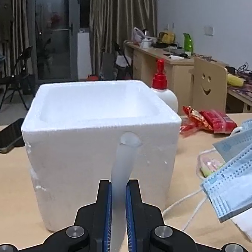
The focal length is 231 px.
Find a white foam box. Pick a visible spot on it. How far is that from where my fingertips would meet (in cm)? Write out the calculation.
Where the fingertips would meet: at (116, 187), depth ≈ 13.1 cm
White foam box: at (101, 144), depth ≈ 24.0 cm
Ahead = object depth − fingertip depth = 24.0 − 13.1 = 10.9 cm
Right of the fingertips ≈ -1.6 cm
Down from the fingertips ≈ -1.7 cm
Distance = √(ahead² + right² + down²) = √(10.9² + (-1.6)² + (-1.7)²) = 11.1 cm
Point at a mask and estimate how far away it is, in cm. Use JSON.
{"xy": [250, 166], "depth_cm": 15.1}
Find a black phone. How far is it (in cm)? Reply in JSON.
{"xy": [6, 137], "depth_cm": 51.7}
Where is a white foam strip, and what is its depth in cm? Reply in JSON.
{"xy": [121, 196], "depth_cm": 11.8}
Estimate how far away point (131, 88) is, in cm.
38.3
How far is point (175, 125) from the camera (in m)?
0.247
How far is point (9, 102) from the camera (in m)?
2.973
